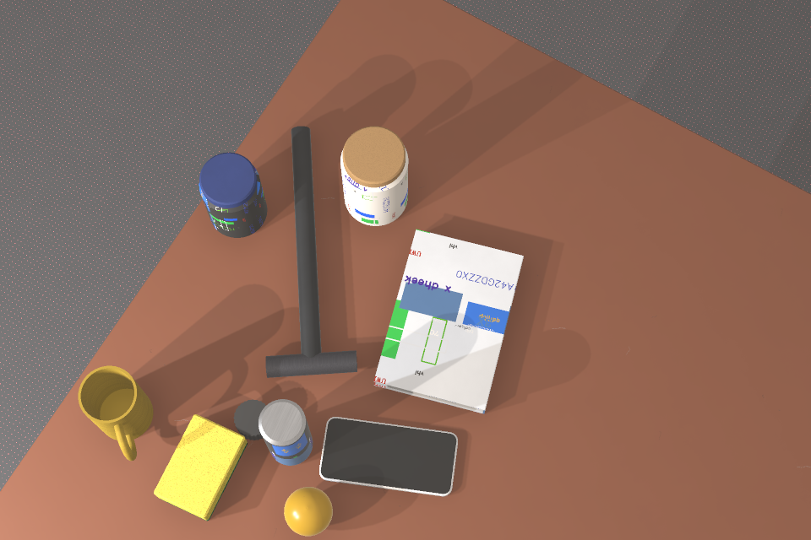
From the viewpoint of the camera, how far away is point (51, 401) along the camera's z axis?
98.93 inches

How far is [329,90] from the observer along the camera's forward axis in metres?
1.77

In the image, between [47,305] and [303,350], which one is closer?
[303,350]

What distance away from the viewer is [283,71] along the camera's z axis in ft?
8.95

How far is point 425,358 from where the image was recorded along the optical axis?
1631mm

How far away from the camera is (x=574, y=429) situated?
1626 mm

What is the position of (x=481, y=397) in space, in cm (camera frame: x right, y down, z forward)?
(9.1, 15.4, 161.6)

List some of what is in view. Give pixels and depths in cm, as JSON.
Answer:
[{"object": "mug", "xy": [112, 402], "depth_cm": 163.1}, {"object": "sponge", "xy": [201, 467], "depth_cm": 157.7}]

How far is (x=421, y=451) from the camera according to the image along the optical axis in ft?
5.28

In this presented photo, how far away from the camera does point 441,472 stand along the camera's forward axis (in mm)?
1601

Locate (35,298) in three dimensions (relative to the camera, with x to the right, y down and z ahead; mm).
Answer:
(-709, 54, 2576)

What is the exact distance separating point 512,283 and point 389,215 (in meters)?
0.17

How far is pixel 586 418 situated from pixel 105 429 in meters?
0.57

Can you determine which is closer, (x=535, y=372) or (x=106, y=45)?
(x=535, y=372)

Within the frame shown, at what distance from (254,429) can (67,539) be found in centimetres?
25.5

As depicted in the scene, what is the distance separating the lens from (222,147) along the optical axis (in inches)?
105.34

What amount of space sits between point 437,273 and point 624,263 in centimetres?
23.9

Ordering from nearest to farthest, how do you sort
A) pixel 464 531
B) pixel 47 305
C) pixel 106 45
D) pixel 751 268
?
pixel 464 531 → pixel 751 268 → pixel 47 305 → pixel 106 45
